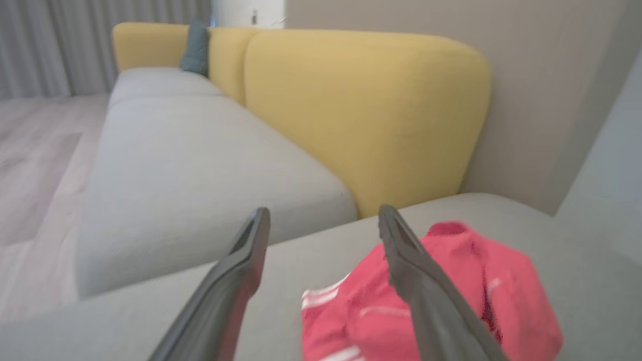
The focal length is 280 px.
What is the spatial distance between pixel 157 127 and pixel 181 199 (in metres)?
0.475

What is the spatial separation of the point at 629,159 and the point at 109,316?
1106mm

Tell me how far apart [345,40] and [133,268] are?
724 mm

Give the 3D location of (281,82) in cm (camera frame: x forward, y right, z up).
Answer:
(105.7, -15.0, 36.9)

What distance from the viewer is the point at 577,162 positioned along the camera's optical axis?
27.78 inches

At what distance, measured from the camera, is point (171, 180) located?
579 mm

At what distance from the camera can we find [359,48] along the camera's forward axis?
27.51 inches

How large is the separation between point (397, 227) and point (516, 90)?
76.7cm

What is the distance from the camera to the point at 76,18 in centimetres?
254.8

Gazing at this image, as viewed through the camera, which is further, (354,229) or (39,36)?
(39,36)

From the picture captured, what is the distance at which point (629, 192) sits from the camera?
2.204 ft

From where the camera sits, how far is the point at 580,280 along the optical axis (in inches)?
14.84

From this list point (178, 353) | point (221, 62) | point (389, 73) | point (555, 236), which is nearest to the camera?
point (178, 353)

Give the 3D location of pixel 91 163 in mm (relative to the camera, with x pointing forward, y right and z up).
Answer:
(1410, -1193, 89)

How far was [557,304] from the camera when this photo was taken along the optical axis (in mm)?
334

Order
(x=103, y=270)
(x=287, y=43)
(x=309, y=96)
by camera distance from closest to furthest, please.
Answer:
(x=103, y=270) < (x=309, y=96) < (x=287, y=43)

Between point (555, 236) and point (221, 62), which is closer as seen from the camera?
point (555, 236)

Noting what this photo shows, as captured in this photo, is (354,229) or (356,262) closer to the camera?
(356,262)

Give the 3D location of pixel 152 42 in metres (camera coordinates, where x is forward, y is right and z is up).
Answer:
(2.181, -1.333, 1.097)

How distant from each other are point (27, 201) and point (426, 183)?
1.501 metres

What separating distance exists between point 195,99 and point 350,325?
4.314 ft

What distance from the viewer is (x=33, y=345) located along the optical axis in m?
0.246

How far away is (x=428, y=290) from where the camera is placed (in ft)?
0.222
